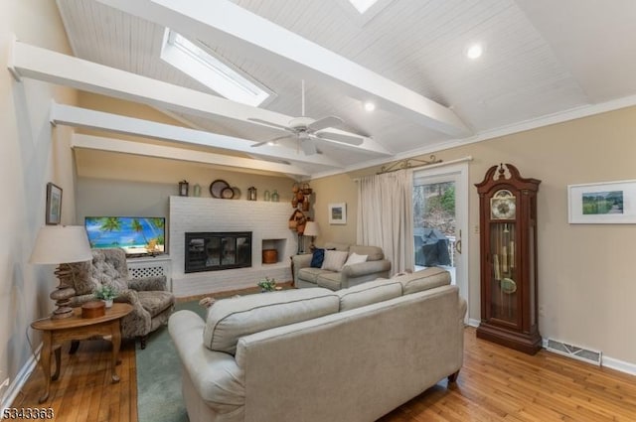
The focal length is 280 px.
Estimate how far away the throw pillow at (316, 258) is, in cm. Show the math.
Endpoints: (319, 248), (316, 268)
True span ≈ 39.2 cm
Span in the image = √((319 - 316)² + (268 - 248)²) = 20 px
Distance from the camera = focal length · true span / span in the image = 280 · 39.2 / 20 = 548.8 cm
